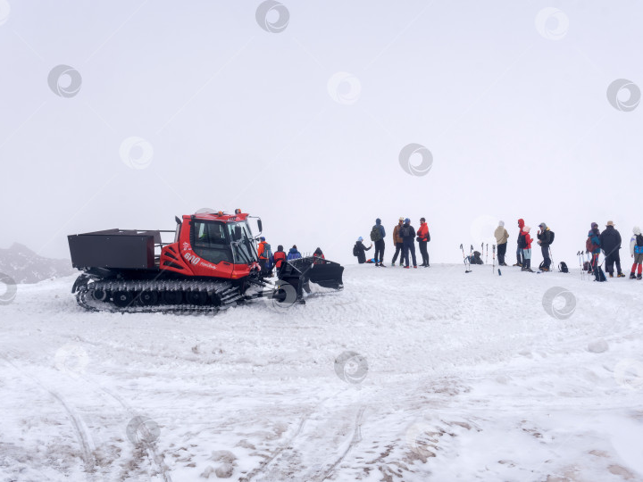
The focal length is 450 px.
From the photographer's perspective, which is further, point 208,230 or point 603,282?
point 603,282

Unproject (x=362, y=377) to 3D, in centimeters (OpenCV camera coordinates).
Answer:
(59, 198, 649)

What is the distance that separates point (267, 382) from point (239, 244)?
5397mm

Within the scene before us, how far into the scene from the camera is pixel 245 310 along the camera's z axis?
10.4m

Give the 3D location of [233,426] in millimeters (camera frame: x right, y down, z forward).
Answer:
(-941, 1984, 4816)

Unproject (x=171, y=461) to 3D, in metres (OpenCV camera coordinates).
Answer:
(-1.36, 2.00, 4.09)

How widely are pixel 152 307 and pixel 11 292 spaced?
18.2 feet

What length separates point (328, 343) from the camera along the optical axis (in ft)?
26.1

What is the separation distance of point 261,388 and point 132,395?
1.62 meters

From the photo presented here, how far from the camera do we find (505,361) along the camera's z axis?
703cm

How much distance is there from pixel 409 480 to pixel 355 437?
909 mm

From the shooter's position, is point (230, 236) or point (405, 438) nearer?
point (405, 438)

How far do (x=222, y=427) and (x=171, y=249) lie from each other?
712 centimetres

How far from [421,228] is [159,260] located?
8.89m

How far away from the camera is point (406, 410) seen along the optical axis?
5180mm

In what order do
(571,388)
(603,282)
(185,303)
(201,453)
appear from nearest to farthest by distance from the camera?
(201,453) → (571,388) → (185,303) → (603,282)

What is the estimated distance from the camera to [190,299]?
34.3ft

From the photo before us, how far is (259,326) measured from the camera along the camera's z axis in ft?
29.9

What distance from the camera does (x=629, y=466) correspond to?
385cm

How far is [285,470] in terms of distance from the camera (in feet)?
12.9

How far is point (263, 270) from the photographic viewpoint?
12.1 meters

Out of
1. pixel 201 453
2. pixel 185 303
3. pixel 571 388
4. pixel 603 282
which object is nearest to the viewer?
pixel 201 453
